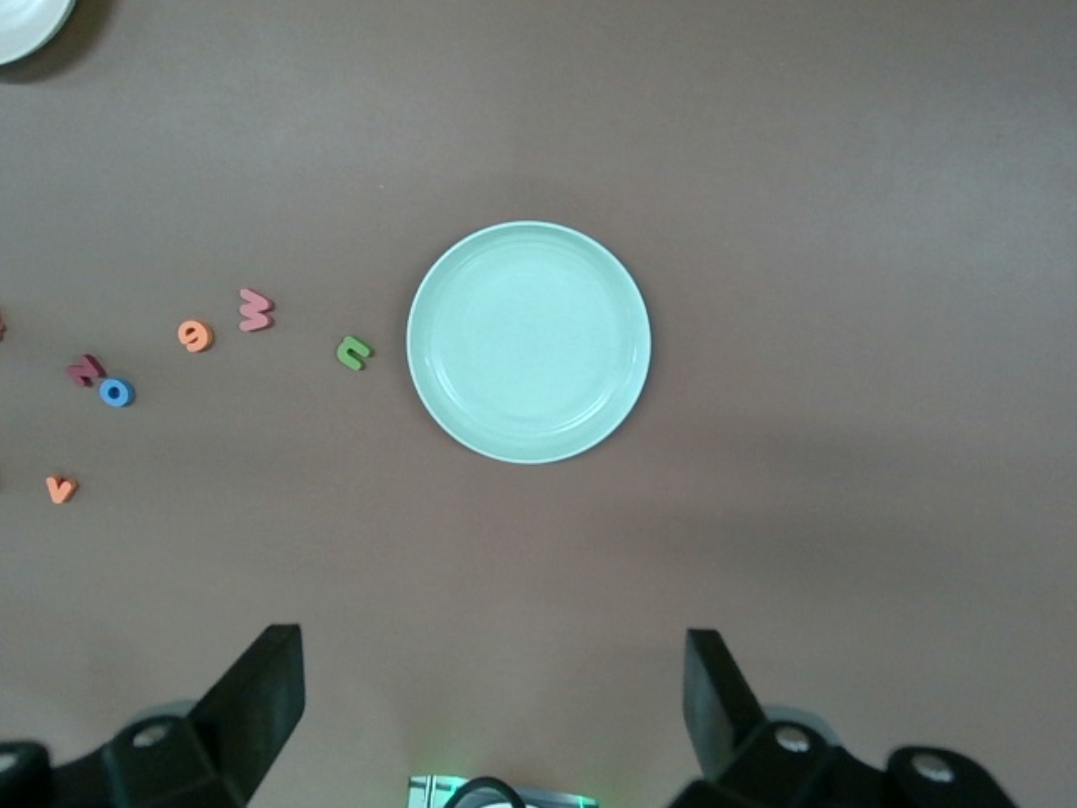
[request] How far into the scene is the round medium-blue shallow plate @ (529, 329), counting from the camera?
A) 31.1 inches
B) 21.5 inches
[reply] B
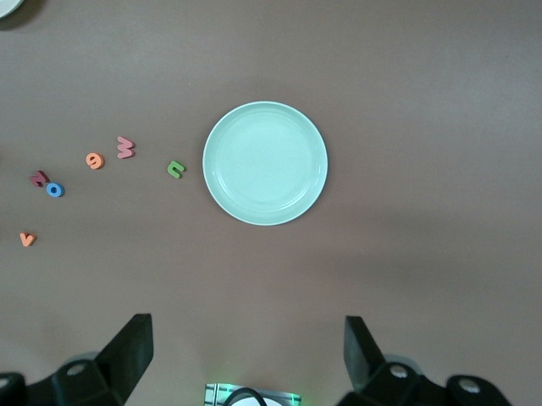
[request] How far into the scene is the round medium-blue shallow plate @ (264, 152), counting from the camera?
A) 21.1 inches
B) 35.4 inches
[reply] A
